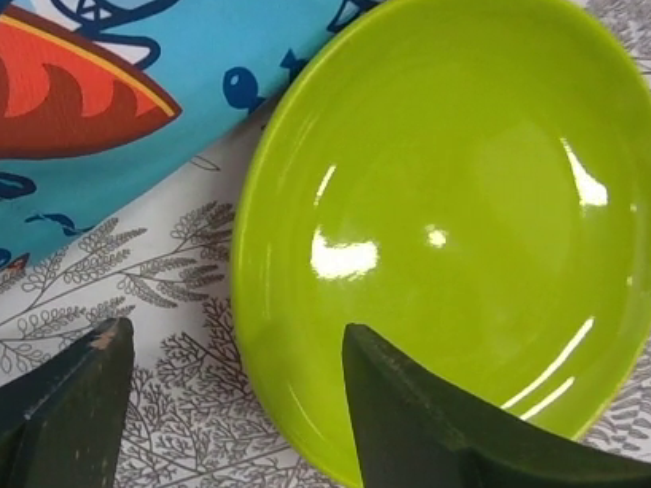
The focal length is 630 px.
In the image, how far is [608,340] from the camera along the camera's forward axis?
0.706 feet

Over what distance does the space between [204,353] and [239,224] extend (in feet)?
0.157

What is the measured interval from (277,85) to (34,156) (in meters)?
0.066

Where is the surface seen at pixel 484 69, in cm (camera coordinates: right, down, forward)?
(4.6, -5.1, 19.1)

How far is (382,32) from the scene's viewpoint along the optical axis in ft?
0.540

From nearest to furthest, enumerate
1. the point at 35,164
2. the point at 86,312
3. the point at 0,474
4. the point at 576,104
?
1. the point at 0,474
2. the point at 35,164
3. the point at 86,312
4. the point at 576,104

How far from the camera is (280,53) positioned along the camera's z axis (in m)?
0.154

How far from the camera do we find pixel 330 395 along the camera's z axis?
7.21 inches

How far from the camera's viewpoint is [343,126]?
17.5 cm

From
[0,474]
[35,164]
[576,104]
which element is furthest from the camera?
[576,104]

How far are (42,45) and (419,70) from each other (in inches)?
4.20

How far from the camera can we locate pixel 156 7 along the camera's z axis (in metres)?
0.123

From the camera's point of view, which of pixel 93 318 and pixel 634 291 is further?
pixel 634 291

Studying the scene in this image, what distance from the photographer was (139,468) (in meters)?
0.174

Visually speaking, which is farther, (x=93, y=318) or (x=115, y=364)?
(x=93, y=318)

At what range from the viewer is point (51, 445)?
84 mm

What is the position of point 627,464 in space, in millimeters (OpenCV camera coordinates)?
(34, 25, 74)

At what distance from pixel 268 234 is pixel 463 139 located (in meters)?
0.072

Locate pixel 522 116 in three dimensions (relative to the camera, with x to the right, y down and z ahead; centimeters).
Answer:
(6.0, -3.9, 20.2)

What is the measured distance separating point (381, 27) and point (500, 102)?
0.053m

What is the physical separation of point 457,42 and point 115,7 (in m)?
0.101

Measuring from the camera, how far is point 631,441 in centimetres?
25.5

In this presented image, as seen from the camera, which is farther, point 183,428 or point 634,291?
point 634,291
